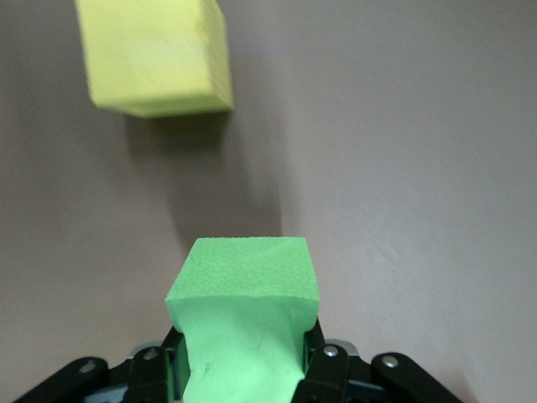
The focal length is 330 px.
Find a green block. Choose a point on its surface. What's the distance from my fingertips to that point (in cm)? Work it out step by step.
Where the fingertips would meet: pixel (249, 321), depth ≈ 16.4 cm
Green block: pixel (243, 297), depth ≈ 12.1 cm
Ahead = object depth − fingertip depth = 12.1 − 16.4 = -4.3 cm
Right of the fingertips ≈ 0.1 cm
Down from the fingertips ≈ -2.4 cm
Straight-line distance = √(ahead² + right² + down²) = √((-4.3)² + 0.1² + (-2.4)²) = 4.9 cm
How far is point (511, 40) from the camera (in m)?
0.197
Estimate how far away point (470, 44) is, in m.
0.199
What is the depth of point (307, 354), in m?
0.121
